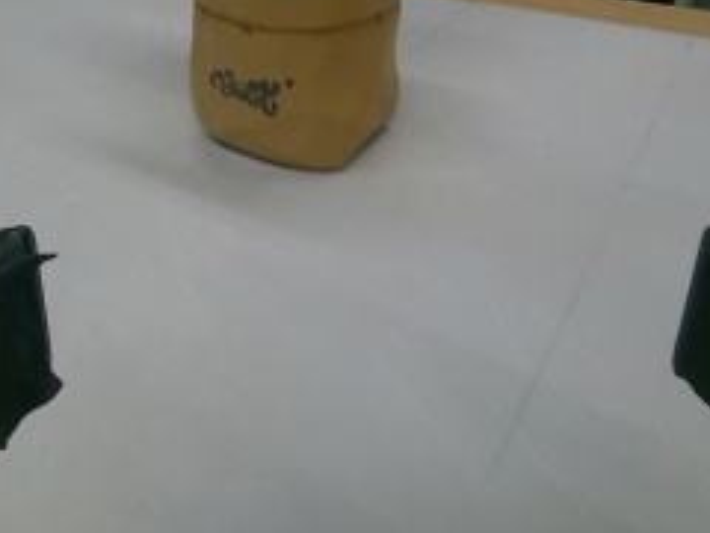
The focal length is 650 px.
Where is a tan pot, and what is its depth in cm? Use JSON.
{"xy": [291, 54], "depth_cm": 22.0}
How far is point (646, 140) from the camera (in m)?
0.255
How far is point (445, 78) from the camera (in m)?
0.308
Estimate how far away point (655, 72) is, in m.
0.301
